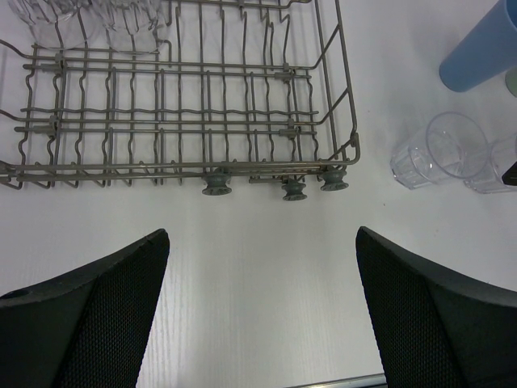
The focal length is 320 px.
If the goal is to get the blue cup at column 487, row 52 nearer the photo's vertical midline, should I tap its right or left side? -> right
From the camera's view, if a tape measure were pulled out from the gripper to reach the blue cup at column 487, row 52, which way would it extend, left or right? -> right
